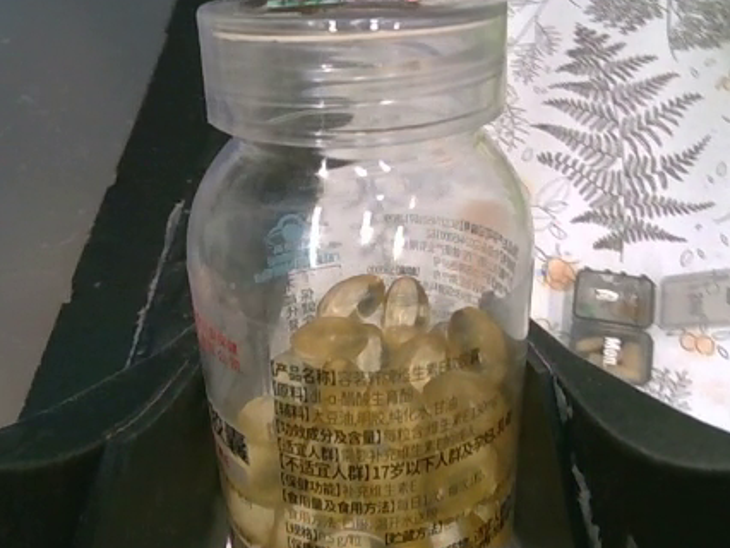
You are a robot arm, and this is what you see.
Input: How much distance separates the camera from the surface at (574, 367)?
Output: about 102 millimeters
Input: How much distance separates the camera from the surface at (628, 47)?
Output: about 410 millimeters
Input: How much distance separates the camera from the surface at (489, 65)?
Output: about 79 millimeters
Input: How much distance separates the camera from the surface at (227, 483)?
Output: about 105 millimeters
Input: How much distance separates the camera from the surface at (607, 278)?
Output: about 348 millimeters
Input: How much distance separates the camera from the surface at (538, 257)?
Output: about 373 millimeters
